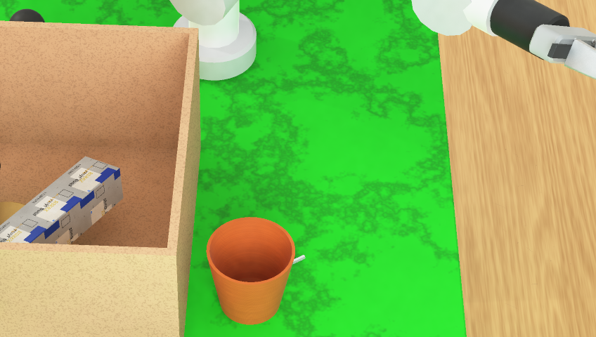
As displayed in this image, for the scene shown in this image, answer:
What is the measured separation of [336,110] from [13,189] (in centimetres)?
36.7

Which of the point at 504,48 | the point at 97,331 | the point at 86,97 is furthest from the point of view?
the point at 504,48

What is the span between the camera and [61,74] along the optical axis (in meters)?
1.526

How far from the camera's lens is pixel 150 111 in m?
1.563

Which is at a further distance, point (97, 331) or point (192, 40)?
point (192, 40)

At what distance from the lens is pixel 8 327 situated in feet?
4.459

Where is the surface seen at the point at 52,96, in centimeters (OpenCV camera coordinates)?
(-25.7, -7.5, 155.0)

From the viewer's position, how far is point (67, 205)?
1.436m

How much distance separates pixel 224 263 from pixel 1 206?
235 millimetres

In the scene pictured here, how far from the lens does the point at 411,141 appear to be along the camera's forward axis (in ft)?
5.341

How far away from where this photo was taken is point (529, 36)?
1.523 meters

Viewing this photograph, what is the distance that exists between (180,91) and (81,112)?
111mm

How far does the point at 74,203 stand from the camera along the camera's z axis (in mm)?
1438

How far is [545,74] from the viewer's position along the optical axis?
283.1 centimetres

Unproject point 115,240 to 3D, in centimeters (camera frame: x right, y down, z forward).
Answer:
(-18.6, 7.3, 151.1)

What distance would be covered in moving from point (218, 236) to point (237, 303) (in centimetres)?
6.8

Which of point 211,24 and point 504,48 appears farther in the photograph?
point 504,48
